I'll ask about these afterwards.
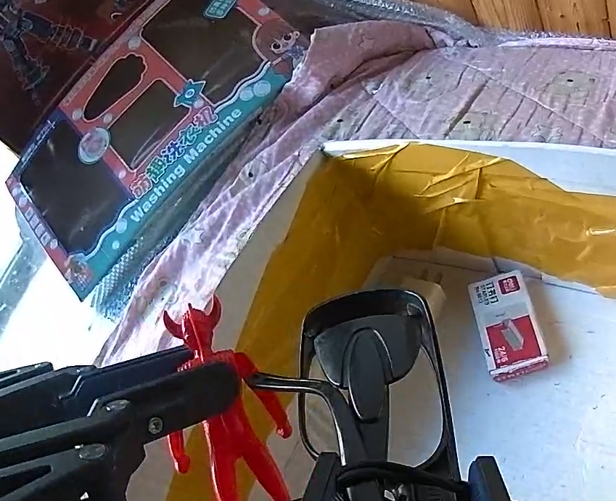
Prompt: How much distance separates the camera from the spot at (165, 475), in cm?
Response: 21.9 cm

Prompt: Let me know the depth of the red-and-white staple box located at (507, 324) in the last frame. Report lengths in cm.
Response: 25.1 cm

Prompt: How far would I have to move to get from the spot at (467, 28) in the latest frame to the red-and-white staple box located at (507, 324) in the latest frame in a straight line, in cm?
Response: 47.0 cm

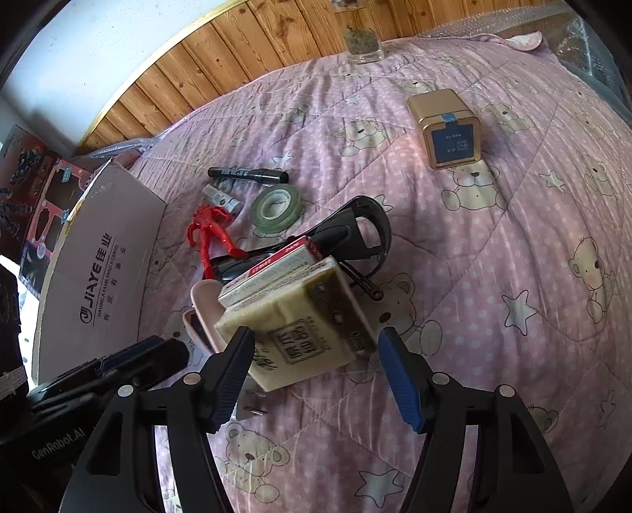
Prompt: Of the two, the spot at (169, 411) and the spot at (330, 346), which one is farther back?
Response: the spot at (330, 346)

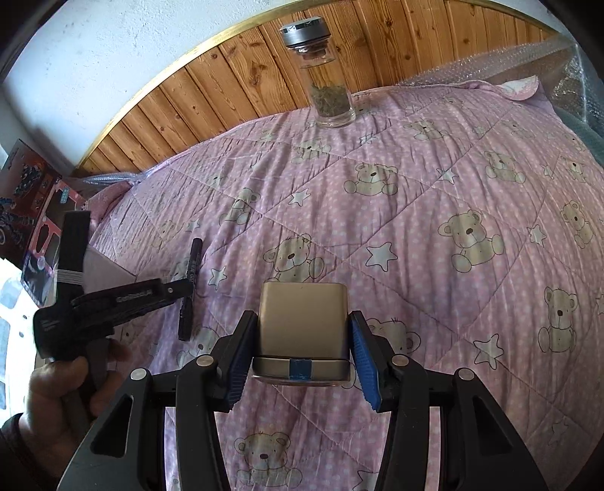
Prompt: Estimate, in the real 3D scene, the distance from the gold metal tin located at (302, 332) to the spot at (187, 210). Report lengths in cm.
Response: 33.5 cm

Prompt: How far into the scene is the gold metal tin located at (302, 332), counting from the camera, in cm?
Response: 10.7 cm

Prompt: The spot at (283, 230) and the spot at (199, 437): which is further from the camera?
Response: the spot at (283, 230)

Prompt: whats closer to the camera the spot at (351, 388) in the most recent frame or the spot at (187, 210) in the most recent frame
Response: the spot at (351, 388) in the most recent frame

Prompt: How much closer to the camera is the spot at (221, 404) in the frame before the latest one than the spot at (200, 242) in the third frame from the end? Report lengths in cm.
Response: 45.7 cm

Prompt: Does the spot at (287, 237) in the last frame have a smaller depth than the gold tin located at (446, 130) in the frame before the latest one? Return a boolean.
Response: false

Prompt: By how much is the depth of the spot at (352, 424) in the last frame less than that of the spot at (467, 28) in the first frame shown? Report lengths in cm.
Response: 40.8 cm

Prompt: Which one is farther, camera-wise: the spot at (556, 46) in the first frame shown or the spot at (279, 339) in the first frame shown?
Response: the spot at (556, 46) in the first frame shown

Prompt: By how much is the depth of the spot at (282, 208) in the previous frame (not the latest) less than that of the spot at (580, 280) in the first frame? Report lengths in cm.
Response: 3.5 cm

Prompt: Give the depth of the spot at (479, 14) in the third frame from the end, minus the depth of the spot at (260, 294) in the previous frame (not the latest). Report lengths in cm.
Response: 40.1 cm

